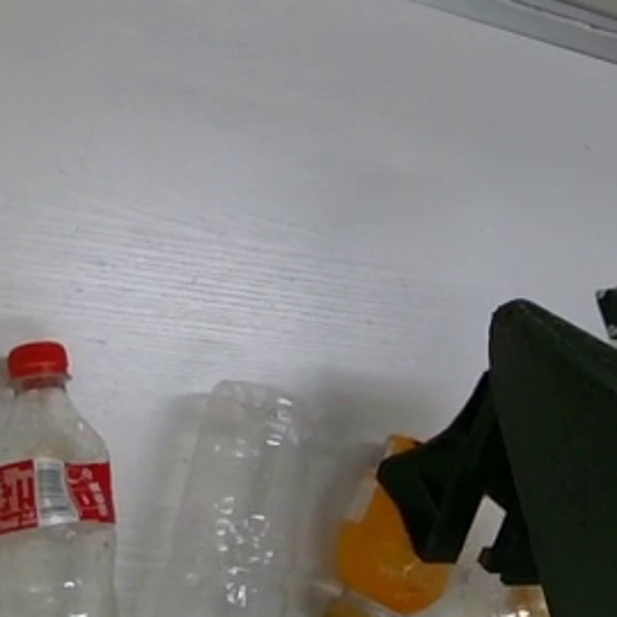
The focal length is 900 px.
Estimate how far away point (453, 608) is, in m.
0.530
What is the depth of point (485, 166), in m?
0.628
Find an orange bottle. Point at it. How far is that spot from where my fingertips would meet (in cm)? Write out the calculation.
Where the fingertips would meet: at (216, 317), depth ≈ 14.9 cm
Orange bottle: at (391, 586), depth ≈ 46.6 cm
Forward = object depth - fingertip depth = 46.6 - 14.9 = 31.7 cm
Right of the fingertips ≈ 7.8 cm
Down from the fingertips ≈ 17.5 cm
Total distance = √(forward² + right² + down²) = √(31.7² + 7.8² + 17.5²) = 37.0 cm
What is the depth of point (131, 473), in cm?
47.6
